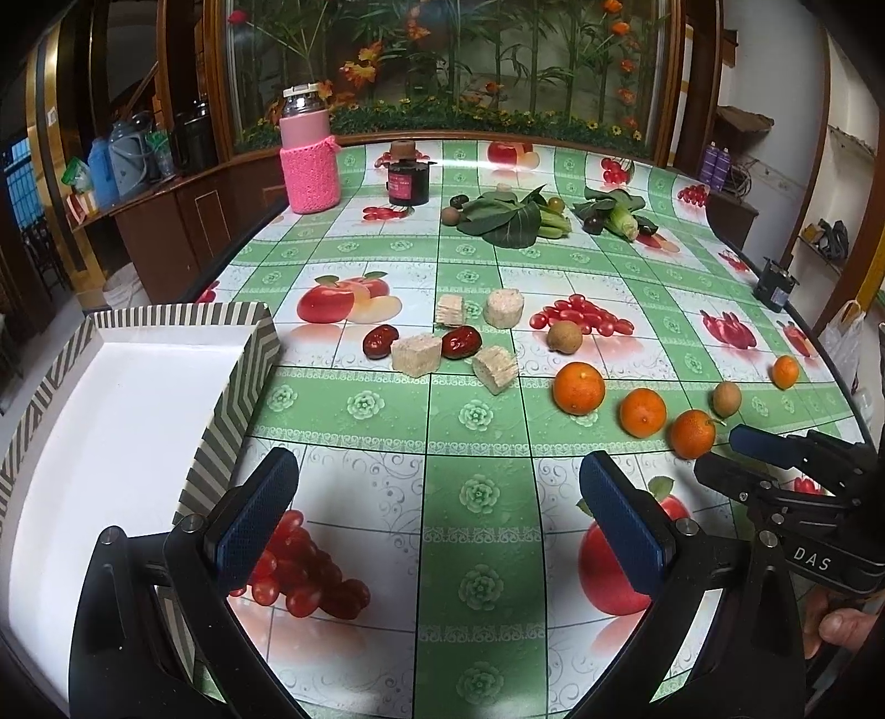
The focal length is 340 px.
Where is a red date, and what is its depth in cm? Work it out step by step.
Position in the image: (462, 343)
Edge pixels: (442, 349), (480, 336)
Span in the image = sqrt((480 - 442)**2 + (349 - 336)**2) = 40 px
Real span ~ 2.8 cm
Depth = focal length * real span / span in the image = 340 * 2.8 / 40 = 23.8 cm
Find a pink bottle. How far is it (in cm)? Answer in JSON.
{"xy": [308, 151], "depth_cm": 35.6}
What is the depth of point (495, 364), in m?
0.197
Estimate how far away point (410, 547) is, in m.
0.144
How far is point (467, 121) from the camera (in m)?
1.046
